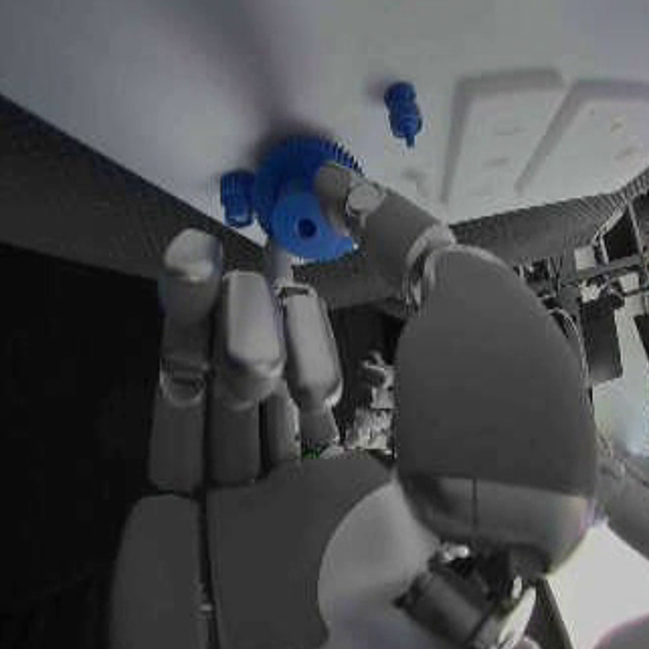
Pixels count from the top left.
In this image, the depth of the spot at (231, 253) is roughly 10.0 in.
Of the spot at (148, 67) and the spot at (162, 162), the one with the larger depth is the spot at (162, 162).
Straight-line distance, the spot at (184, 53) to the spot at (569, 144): 8.2 in.
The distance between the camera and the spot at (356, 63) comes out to 3.2 in.
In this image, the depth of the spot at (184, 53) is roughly 2.6 in.
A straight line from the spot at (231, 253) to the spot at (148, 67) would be 7.5 in long.
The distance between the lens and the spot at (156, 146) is 4.0 in.
